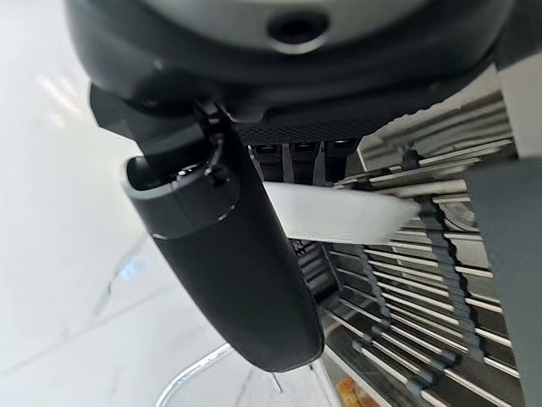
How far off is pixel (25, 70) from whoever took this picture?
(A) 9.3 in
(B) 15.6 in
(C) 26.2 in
B

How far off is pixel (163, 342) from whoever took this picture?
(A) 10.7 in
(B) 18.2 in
B

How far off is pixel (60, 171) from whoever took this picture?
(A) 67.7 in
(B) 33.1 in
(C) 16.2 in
C

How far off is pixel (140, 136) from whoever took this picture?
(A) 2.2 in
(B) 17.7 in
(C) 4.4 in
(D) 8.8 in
A

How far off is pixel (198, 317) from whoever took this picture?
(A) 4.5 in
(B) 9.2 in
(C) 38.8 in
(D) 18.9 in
D

